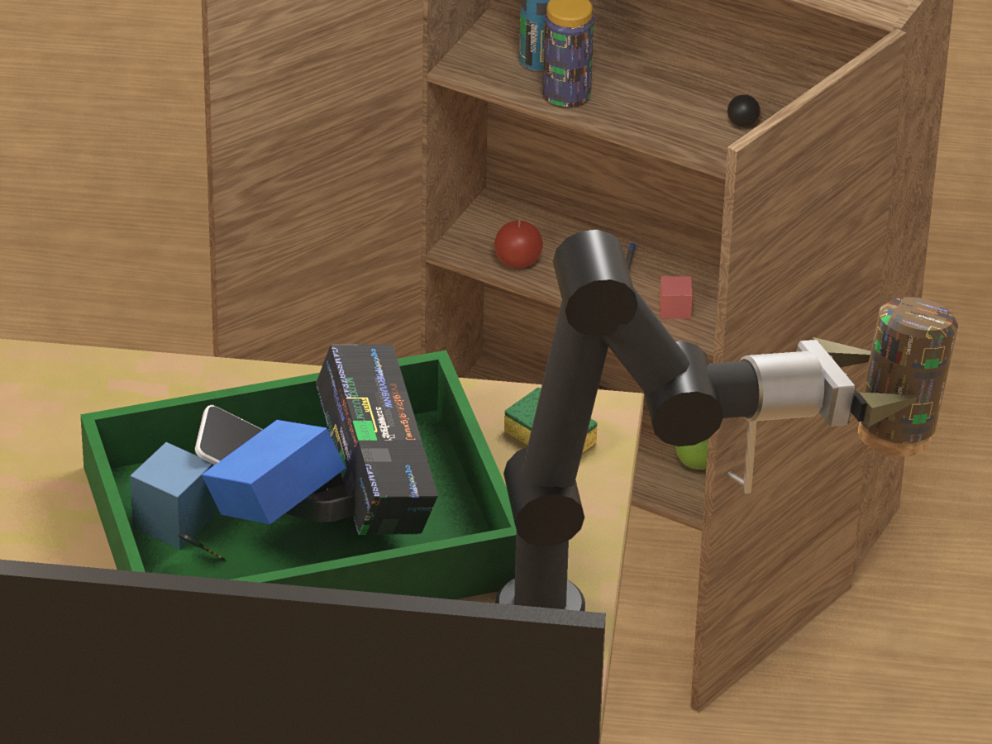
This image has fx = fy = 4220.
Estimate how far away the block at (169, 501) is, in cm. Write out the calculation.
Real size ≈ 9.5 cm
Opposite edges: (153, 536), (191, 454)
Size in pixels = √((191 - 153)² + (536 - 454)²) = 90 px
Distance from the camera = focal length × real size / size in pixels = 4220 × 9.5 / 90 = 445.4 cm
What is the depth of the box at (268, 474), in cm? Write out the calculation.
Real size ≈ 14.4 cm
Opposite edges: (219, 511), (329, 431)
Size in pixels = √((329 - 219)² + (511 - 431)²) = 136 px
Distance from the camera = focal length × real size / size in pixels = 4220 × 14.4 / 136 = 446.8 cm
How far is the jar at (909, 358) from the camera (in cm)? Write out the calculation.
Real size ≈ 15.7 cm
Opposite edges: (889, 454), (923, 299)
Size in pixels = √((923 - 889)² + (454 - 299)²) = 159 px
Distance from the camera = focal length × real size / size in pixels = 4220 × 15.7 / 159 = 416.7 cm
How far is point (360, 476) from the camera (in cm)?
433.1
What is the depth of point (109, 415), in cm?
443.4
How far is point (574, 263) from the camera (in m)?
4.003
